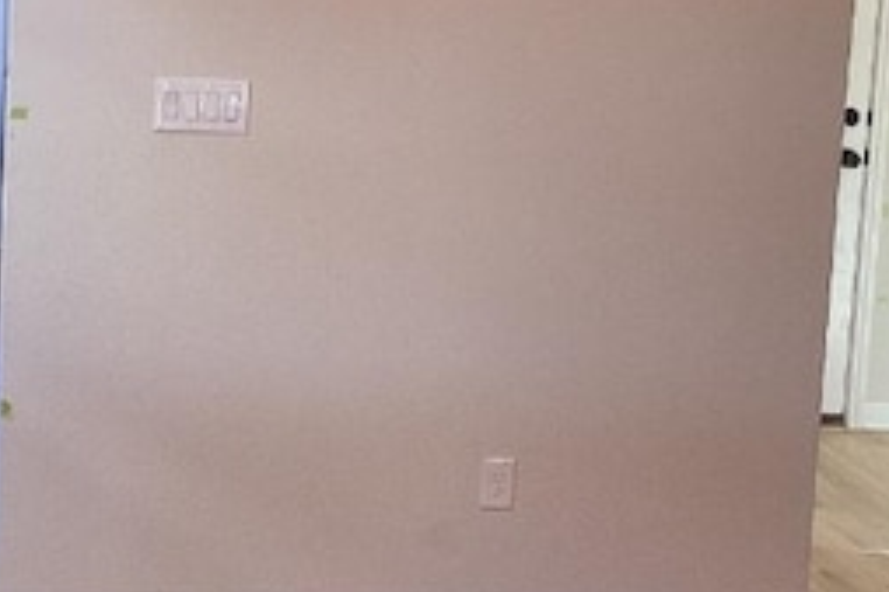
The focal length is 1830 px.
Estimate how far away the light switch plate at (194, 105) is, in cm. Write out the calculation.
Endpoints: (152, 104), (250, 106)
Real size: about 19.6 cm
Apparent size = sqrt((250 - 152)^2 + (106 - 104)^2) = 98 px
Distance from the camera = focal length * real size / apparent size = 1830 * 19.6 / 98 = 366.0 cm
